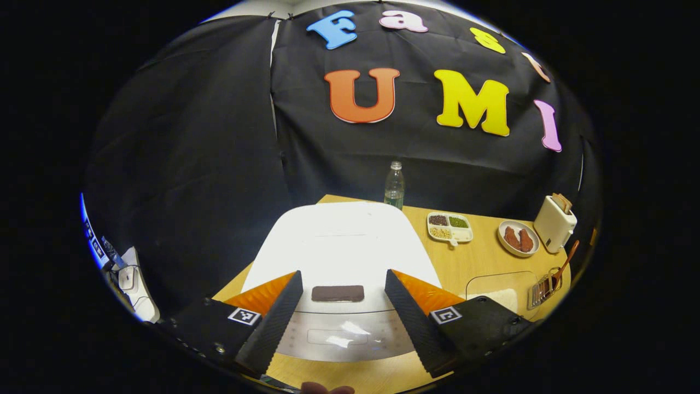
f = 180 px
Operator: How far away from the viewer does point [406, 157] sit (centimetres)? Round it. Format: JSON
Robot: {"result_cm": 62}
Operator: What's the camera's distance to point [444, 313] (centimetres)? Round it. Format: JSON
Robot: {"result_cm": 6}
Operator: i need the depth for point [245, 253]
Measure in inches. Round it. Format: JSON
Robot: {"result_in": 27}
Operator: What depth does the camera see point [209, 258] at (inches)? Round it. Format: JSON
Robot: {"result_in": 21}
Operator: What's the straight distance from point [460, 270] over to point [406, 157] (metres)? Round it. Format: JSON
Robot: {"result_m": 0.48}
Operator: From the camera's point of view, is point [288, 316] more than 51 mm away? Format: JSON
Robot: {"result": true}
